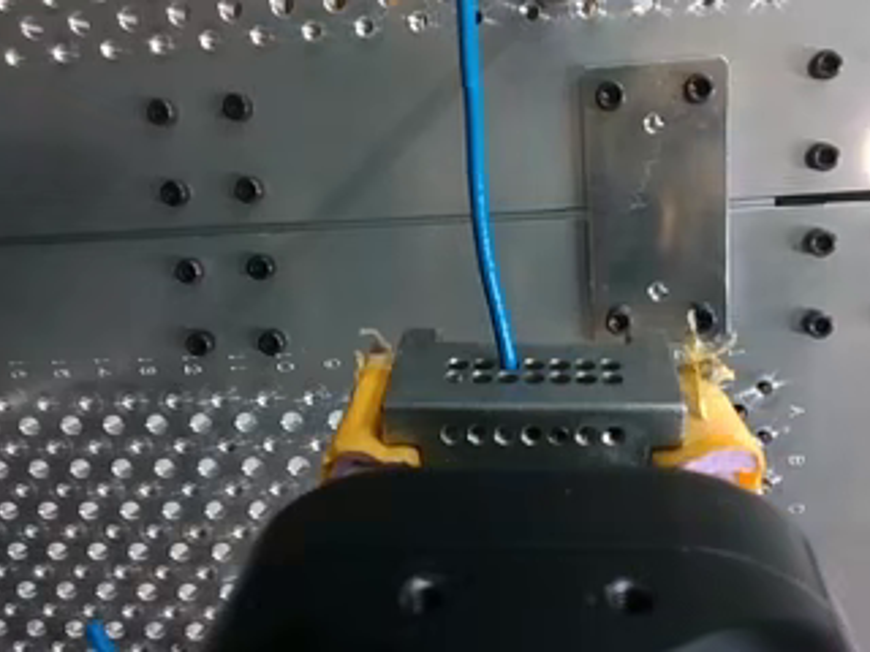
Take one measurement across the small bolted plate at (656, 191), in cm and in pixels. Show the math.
True size ≈ 5.1 cm
Edge pixels: (585, 199), (727, 199)
Size in pixels = 727 − 585 = 142 px
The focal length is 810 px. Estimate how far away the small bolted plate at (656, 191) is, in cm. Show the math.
Distance from the camera = focal length × true size / size in pixels = 810 × 5.1 / 142 = 29.1 cm
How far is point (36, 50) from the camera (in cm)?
31.9
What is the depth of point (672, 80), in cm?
28.8
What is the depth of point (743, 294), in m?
0.31
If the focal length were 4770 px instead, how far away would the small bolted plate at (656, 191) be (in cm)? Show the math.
Distance from the camera = focal length × true size / size in pixels = 4770 × 5.1 / 142 = 171.3 cm
